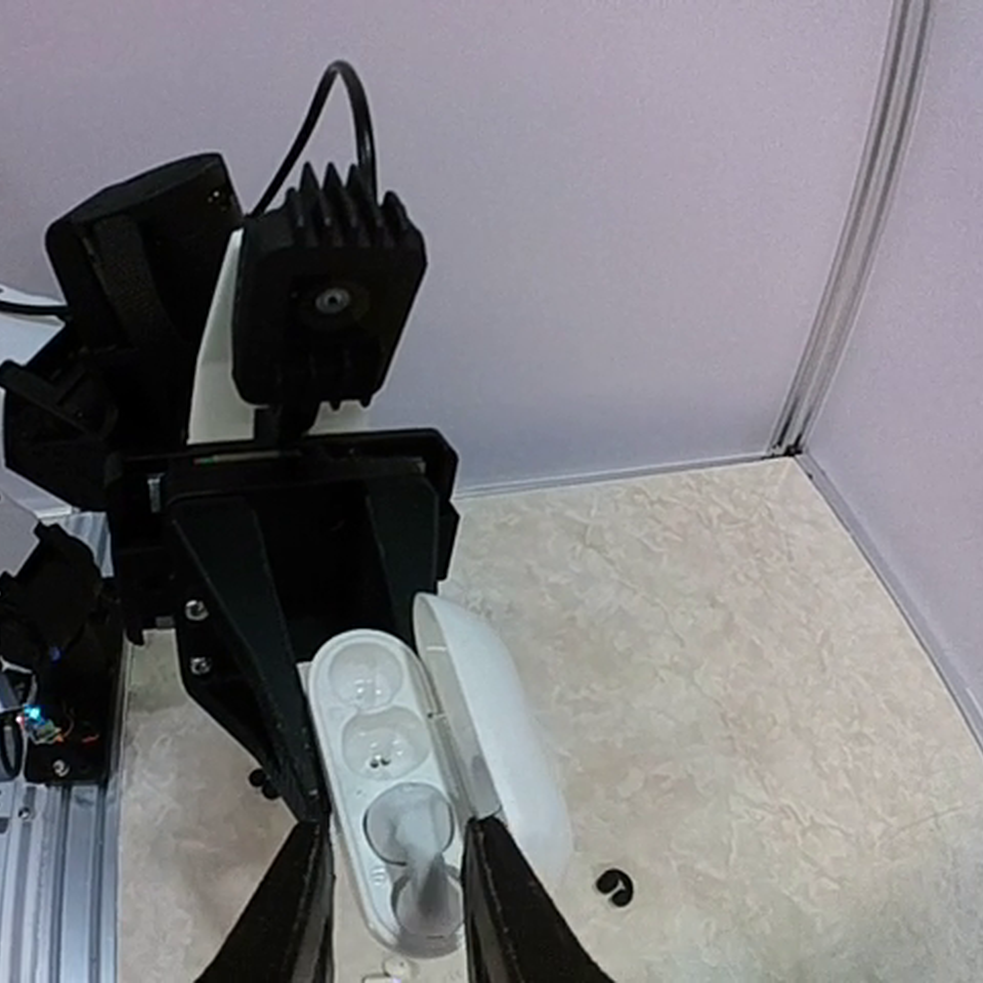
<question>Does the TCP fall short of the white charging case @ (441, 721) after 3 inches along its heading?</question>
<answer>no</answer>
